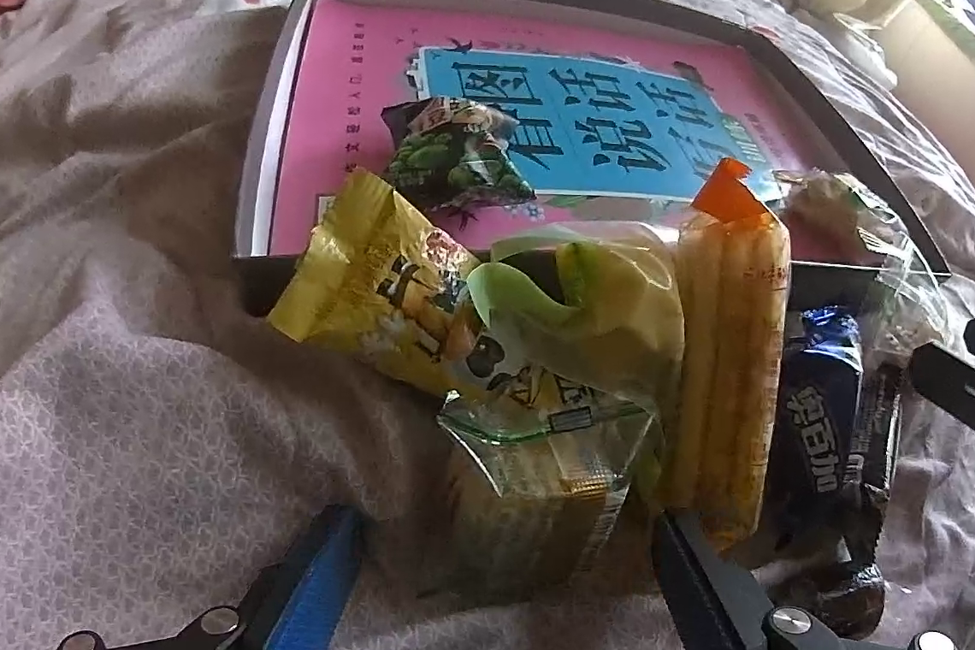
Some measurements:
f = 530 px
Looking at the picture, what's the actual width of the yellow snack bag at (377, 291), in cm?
Around 4.7cm, I'd say.

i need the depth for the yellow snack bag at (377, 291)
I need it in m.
Looks like 0.108m.

